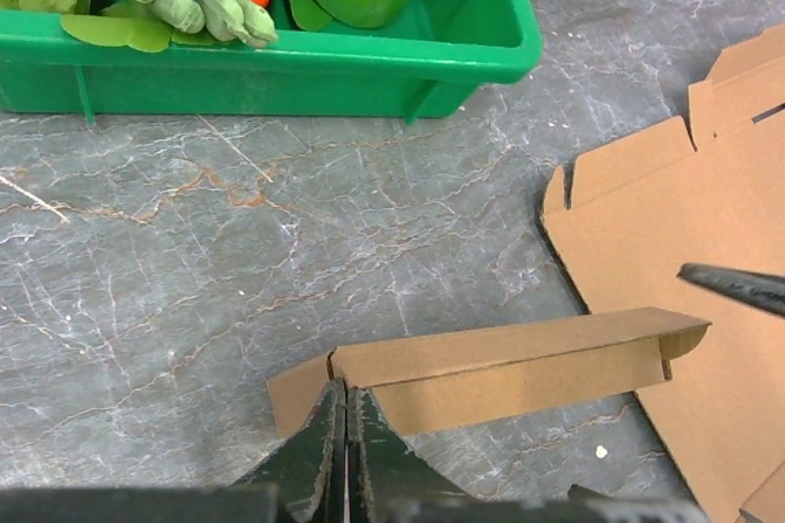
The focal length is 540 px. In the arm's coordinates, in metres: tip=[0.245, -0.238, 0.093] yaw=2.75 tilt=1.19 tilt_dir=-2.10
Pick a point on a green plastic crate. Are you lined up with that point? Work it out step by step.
Green plastic crate: pixel (415, 67)
Spot straight below the gripper: (282, 430)
Offset right in the image ≈ 0.037 m
Offset up in the image ≈ 0.144 m
Image right, in the arm's axes = (cos(yaw), sin(yaw)) = (cos(2.75), sin(2.75)) = (-0.924, 0.382)
Image up, in the arm's axes = (-sin(yaw), cos(yaw)) = (-0.382, -0.924)
Move = offset right * image right + offset up * image up = 0.037 * (-0.924, 0.382) + 0.144 * (-0.382, -0.924) = (-0.089, -0.119) m
Target = tip + move = (0.245, -0.238) + (-0.089, -0.119) = (0.156, -0.357) m
Distance to move = sqrt((-0.089)^2 + (-0.119)^2) = 0.149 m
Lined up (within 0.02 m)? 0.149 >= 0.02, so no
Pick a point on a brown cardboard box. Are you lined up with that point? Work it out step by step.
Brown cardboard box: pixel (458, 378)
Spot straight below the gripper: (282, 430)
Offset right in the image ≈ 0.036 m
Offset up in the image ≈ 0.009 m
Image right, in the arm's axes = (cos(yaw), sin(yaw)) = (cos(2.75), sin(2.75)) = (-0.924, 0.382)
Image up, in the arm's axes = (-sin(yaw), cos(yaw)) = (-0.382, -0.924)
Move = offset right * image right + offset up * image up = 0.036 * (-0.924, 0.382) + 0.009 * (-0.382, -0.924) = (-0.037, 0.005) m
Target = tip + move = (0.245, -0.238) + (-0.037, 0.005) = (0.208, -0.233) m
Distance to move = sqrt((-0.037)^2 + 0.005^2) = 0.037 m
Lined up (within 0.02 m)? 0.037 >= 0.02, so no
